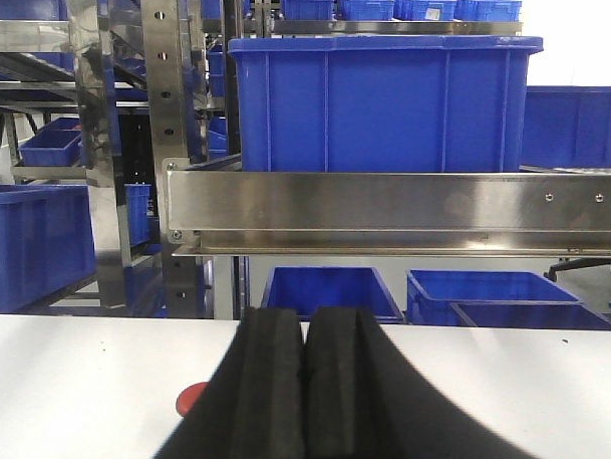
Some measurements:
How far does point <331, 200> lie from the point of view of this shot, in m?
0.585 meters
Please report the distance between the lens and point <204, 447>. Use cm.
12.5 centimeters
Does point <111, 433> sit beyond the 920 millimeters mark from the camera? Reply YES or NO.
NO
